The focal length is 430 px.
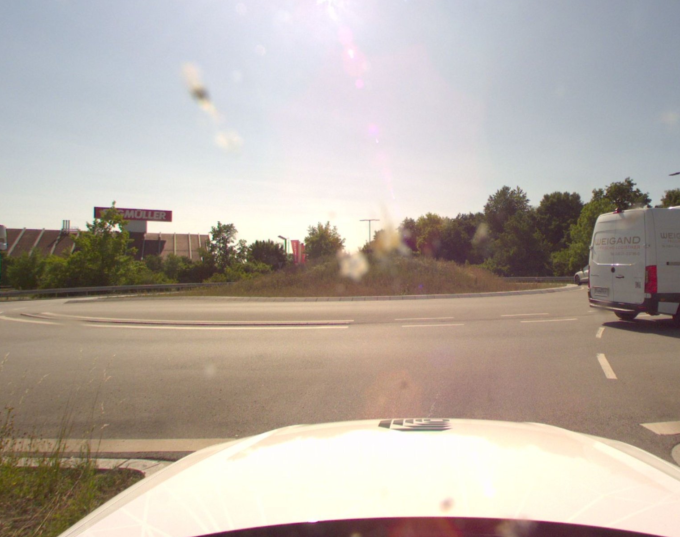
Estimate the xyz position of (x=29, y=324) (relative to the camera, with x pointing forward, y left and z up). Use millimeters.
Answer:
(14112, 8683, -1540)

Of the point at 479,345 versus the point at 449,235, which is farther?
the point at 449,235

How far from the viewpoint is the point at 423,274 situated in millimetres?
24270

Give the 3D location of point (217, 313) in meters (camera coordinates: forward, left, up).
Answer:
(14.74, 3.76, -1.41)

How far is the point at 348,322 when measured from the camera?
1089cm

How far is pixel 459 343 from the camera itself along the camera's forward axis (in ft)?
25.1

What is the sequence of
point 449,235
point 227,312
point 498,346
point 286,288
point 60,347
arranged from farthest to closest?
point 449,235
point 286,288
point 227,312
point 60,347
point 498,346

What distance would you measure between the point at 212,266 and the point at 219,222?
667 centimetres

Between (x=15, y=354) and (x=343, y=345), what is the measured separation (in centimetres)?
590

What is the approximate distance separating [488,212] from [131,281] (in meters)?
52.0

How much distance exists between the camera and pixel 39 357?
8400mm

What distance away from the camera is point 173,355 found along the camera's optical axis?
25.6ft

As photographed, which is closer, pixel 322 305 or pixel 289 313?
pixel 289 313

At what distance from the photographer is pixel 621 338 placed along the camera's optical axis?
7.36 meters

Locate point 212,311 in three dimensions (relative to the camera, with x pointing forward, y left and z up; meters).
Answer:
(15.74, 4.17, -1.41)

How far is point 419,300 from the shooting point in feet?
54.7

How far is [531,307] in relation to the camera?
42.4 ft

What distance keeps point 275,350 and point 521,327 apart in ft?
17.2

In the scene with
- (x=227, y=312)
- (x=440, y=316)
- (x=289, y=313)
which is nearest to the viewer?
(x=440, y=316)

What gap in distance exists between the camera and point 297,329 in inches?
401

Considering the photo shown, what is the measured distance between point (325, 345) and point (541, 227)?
64.4 meters

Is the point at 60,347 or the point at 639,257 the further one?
the point at 60,347

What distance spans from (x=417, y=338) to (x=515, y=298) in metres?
9.75
